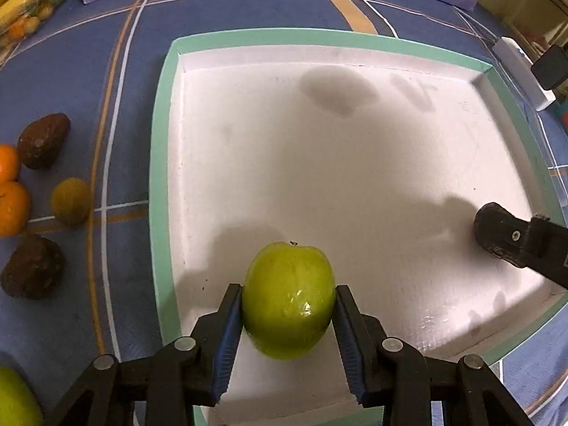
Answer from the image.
In the real world, how wide is the green apple at pixel column 289, row 291? Measure in mm. Digits only. 36
Which is farther from the spot the photo was taken from, the white tray at pixel column 367, row 149 or the green apple at pixel column 289, row 291? white tray
